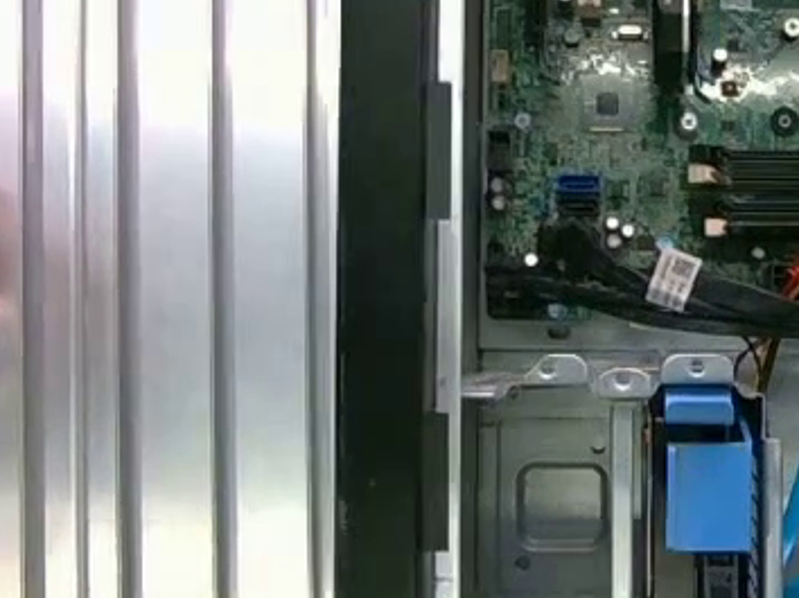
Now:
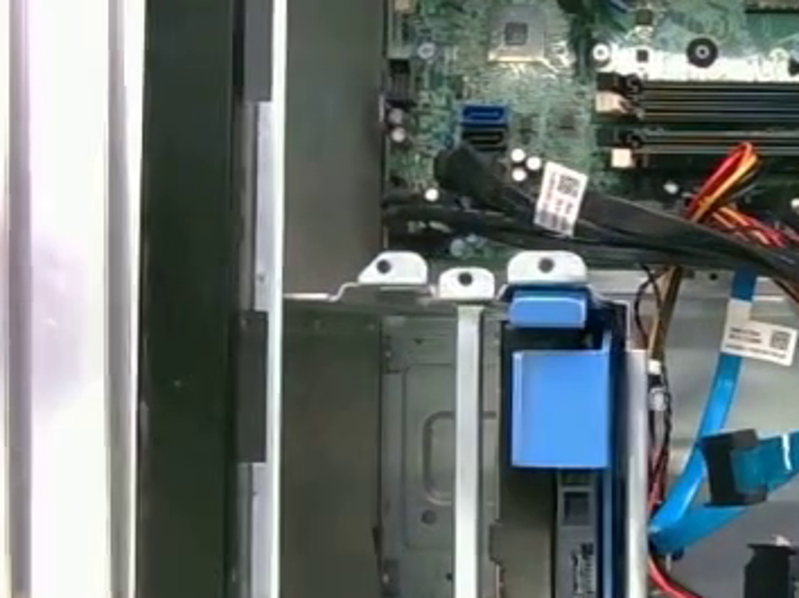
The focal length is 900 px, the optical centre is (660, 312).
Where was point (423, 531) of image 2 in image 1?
[517, 575]
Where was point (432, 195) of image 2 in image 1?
[531, 261]
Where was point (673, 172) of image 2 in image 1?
[760, 238]
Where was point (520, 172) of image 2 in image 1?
[615, 239]
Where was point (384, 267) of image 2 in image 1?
[547, 369]
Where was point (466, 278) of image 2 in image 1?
[623, 378]
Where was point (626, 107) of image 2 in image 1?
[717, 177]
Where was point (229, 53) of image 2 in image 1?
[416, 178]
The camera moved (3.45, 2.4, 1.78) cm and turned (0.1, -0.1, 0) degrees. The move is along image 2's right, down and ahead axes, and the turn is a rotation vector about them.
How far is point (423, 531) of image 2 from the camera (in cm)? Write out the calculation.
Same point in image 1: (517, 575)
Lens distortion: small
Corrected for the turn = (517, 575) rotated by (-0.1, 0.1, 0) degrees = (519, 577)
Parallax in x = 519 - 423 = 96 px
Pixels from centre = 519 - 660 = -141 px
Depth = (focal length × move right - pixels from centre × move ahead) / parallax = (900 × 3.45 - (-141) × 1.78) / 96 = (3105 - (-250.98)) / 96 = 3355.98 / 96 = 35.0 cm
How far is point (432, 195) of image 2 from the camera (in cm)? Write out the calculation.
Same point in image 1: (531, 261)
Lens distortion: small
Corrected for the turn = (531, 261) rotated by (-0.1, 0.1, 0) degrees = (533, 263)
Parallax in x = 533 - 432 = 101 px
Pixels from centre = 533 - 660 = -127 px
Depth = (focal length × move right - pixels from centre × move ahead) / parallax = (900 × 3.45 - (-127) × 1.78) / 101 = (3105 - (-226.06)) / 101 = 3331.06 / 101 = 33.0 cm
